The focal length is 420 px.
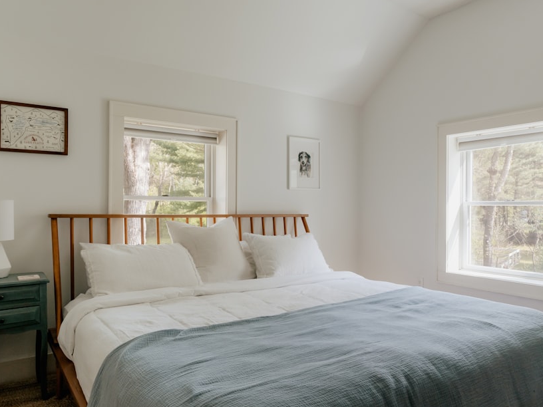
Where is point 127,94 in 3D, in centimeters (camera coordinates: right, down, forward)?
(-105, -80, 312)

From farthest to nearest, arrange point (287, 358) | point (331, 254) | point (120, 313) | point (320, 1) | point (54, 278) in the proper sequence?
point (331, 254) → point (320, 1) → point (54, 278) → point (120, 313) → point (287, 358)

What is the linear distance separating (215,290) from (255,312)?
528 millimetres

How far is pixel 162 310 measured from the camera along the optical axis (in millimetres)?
2166

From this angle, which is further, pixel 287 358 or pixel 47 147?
pixel 47 147

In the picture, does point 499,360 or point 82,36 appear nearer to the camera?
point 499,360

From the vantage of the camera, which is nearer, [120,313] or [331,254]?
[120,313]

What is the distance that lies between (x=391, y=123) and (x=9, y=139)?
3201 mm

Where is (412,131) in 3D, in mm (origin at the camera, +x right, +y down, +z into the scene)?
(1348, -688, 3912)

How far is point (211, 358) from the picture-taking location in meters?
1.44

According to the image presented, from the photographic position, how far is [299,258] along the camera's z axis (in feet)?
10.4

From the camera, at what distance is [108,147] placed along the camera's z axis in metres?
3.05

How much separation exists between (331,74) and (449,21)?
1.12m

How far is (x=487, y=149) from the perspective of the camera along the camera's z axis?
3487mm

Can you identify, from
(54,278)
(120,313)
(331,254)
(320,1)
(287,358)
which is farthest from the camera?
(331,254)

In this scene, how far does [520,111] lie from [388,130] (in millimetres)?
1280

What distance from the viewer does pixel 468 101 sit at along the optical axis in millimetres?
3460

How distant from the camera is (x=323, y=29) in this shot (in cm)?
346

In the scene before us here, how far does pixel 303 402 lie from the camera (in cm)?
114

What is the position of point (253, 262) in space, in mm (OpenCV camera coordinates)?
(-132, 451, 3204)

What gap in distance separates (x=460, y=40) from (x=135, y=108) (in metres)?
2.74

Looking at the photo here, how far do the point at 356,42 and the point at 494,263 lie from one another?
226 centimetres

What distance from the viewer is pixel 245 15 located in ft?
10.3
